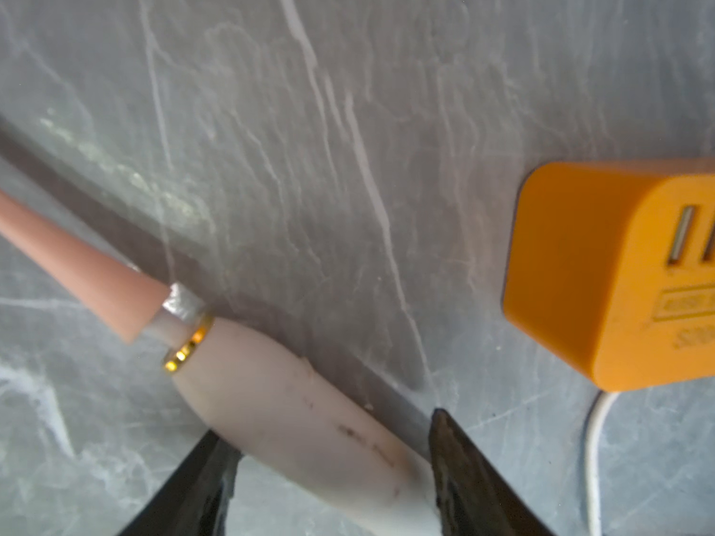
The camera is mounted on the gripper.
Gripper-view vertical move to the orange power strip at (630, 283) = Up.
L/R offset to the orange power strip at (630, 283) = Right 6 centimeters.
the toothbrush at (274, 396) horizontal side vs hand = Left.
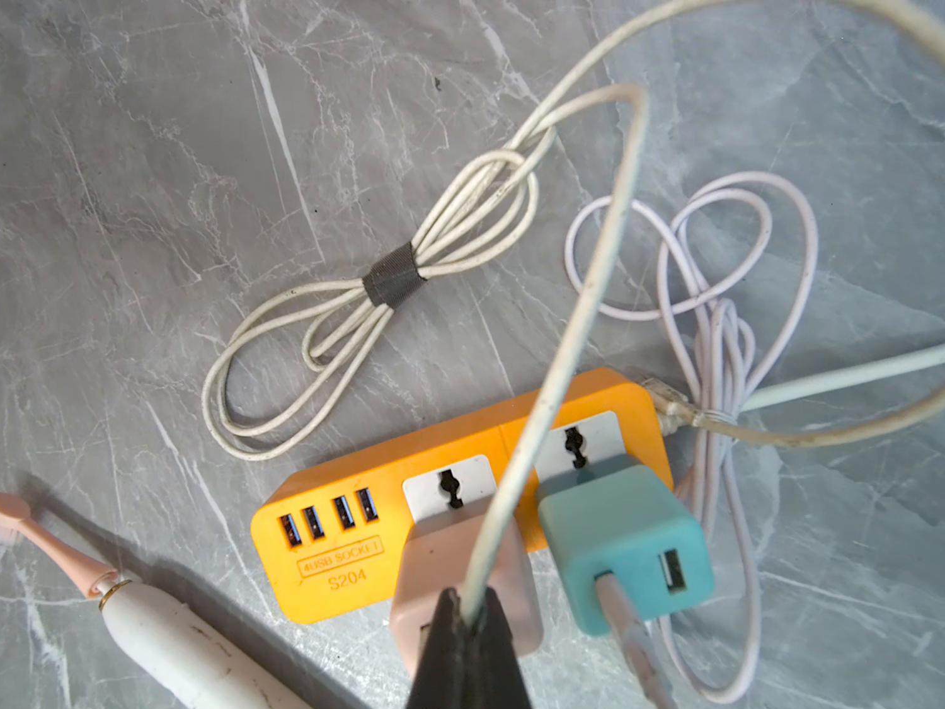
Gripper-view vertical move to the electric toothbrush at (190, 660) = Down.
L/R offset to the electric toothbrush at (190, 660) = Left 12 centimeters.
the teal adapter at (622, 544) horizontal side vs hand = Right.
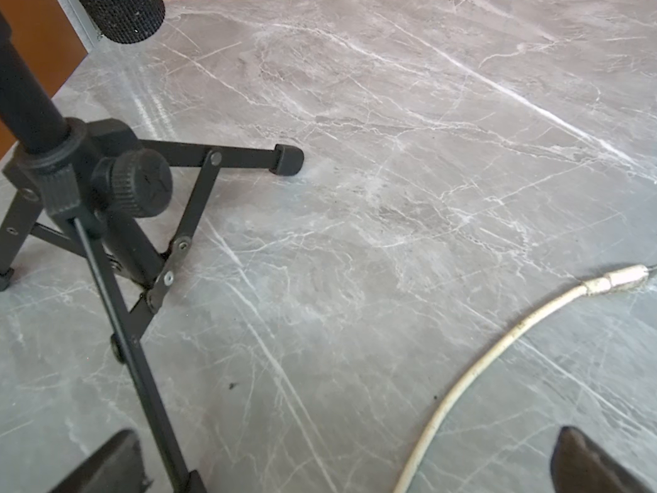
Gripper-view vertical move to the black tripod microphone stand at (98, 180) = Up.
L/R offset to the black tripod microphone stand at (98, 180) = Left 8 centimeters.
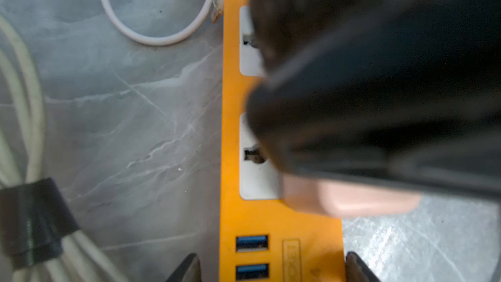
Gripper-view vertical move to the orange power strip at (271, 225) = Up.
